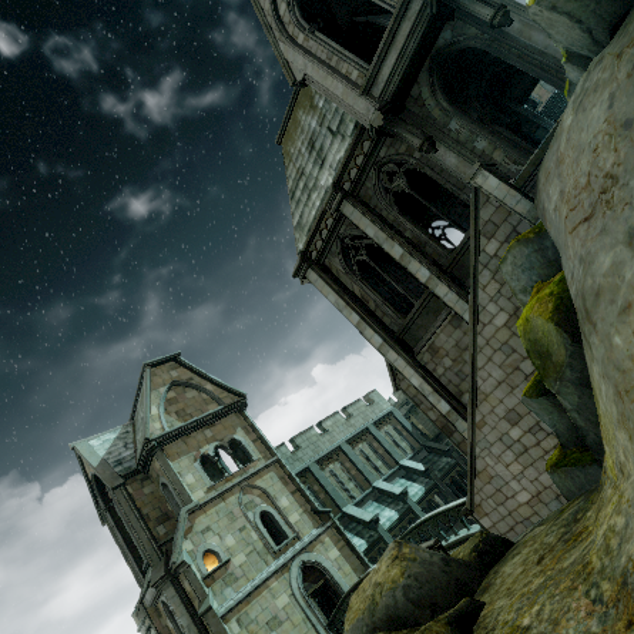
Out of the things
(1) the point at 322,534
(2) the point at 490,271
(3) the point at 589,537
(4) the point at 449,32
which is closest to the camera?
(3) the point at 589,537

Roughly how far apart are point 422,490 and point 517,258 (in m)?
23.7

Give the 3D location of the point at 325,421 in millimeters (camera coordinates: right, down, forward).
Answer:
(579, 7445, 32726)

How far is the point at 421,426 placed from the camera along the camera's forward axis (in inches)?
1617

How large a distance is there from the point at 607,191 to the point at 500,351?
21.3ft

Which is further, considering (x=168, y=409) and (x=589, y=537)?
(x=168, y=409)

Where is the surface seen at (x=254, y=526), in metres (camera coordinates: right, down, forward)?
(-3.16, 10.48, 22.78)

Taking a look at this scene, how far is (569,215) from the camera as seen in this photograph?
304 inches

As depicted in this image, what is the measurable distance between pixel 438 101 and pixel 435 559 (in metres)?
13.1

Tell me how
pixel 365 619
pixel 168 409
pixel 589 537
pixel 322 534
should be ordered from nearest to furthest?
pixel 589 537, pixel 365 619, pixel 322 534, pixel 168 409

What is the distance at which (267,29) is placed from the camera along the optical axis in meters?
16.9

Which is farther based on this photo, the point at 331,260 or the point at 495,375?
the point at 331,260

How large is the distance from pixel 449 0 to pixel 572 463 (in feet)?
40.1

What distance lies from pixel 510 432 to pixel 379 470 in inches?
799

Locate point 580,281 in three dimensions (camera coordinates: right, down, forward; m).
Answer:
(3.91, -0.53, 6.87)

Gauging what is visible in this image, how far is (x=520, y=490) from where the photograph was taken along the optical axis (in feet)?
42.8

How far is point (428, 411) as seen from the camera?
17396 millimetres

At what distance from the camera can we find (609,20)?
7499mm

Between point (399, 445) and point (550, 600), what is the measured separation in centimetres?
2948

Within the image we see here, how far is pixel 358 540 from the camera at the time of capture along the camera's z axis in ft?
85.4

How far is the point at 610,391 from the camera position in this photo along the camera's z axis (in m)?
5.78

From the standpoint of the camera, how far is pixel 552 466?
896 cm

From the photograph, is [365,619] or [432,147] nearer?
[365,619]
